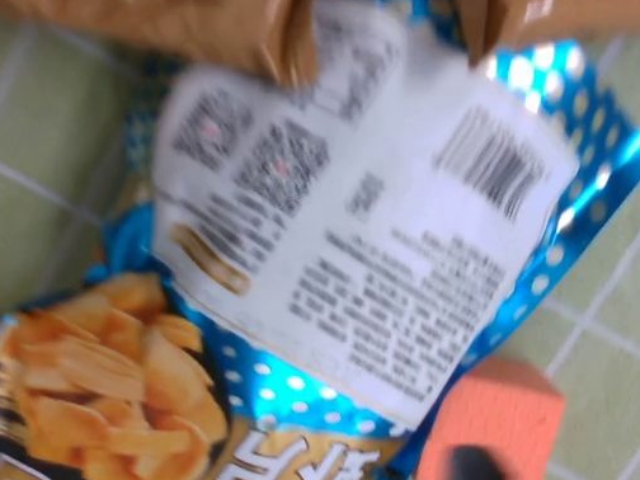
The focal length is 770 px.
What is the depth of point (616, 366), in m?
0.241
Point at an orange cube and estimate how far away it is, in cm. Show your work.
Position in the image: (494, 422)
Endpoints: (438, 413), (552, 448)
Span in pixels = sqrt((552 - 438)^2 + (448 - 413)^2) = 119 px
Actual span: about 3.3 cm
Depth = focal length * actual span / span in pixels = 770 * 3.3 / 119 = 21.4 cm
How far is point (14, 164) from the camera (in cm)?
23.3
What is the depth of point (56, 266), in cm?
24.1
